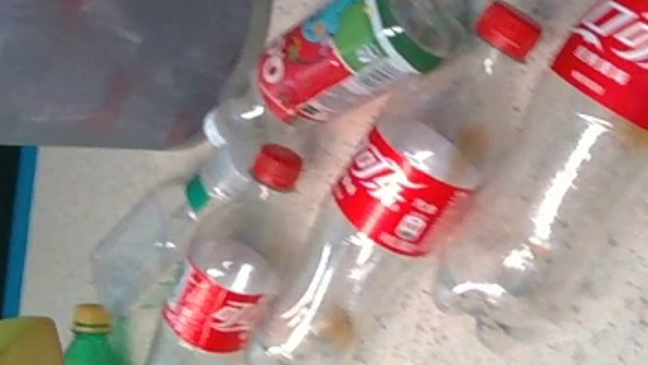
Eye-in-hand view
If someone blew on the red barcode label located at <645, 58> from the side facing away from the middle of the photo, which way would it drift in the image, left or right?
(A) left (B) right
A
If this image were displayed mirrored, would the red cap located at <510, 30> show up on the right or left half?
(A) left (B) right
A
